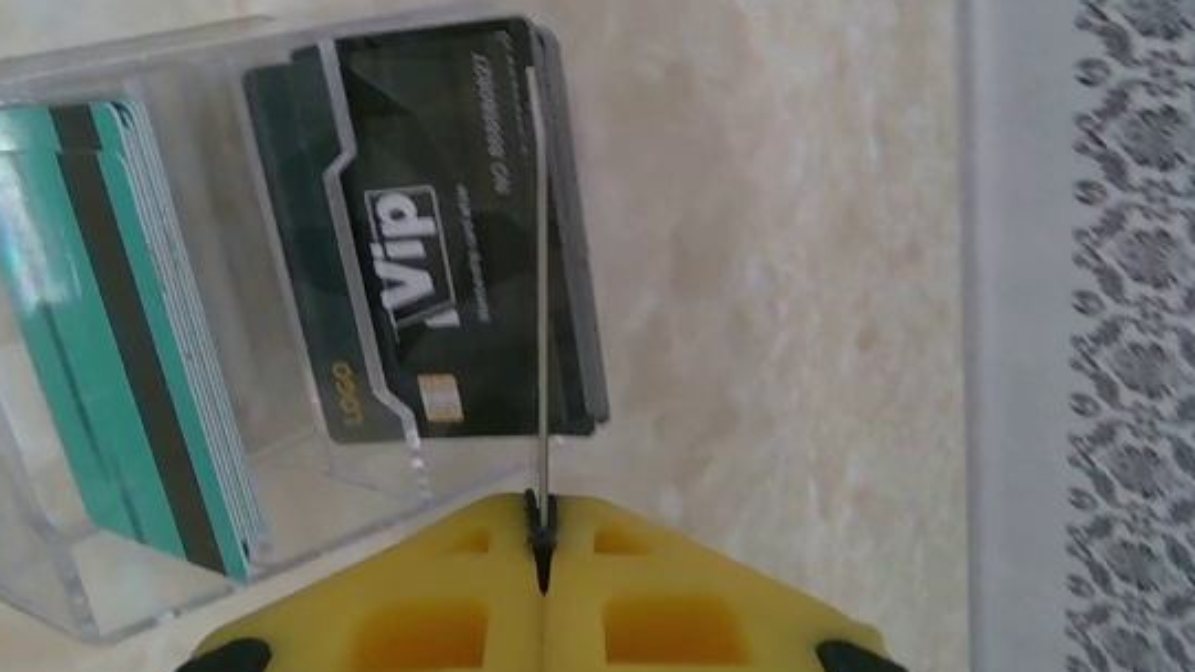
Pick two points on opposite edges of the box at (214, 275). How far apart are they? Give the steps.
True size: about 11.8 cm
Edge pixels: (172, 34), (267, 576)
Size in pixels = sqrt((267 - 172)^2 + (576 - 34)^2) = 550 px
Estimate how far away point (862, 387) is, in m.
0.39
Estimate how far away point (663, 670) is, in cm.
6.0
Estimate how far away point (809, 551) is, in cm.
38.6
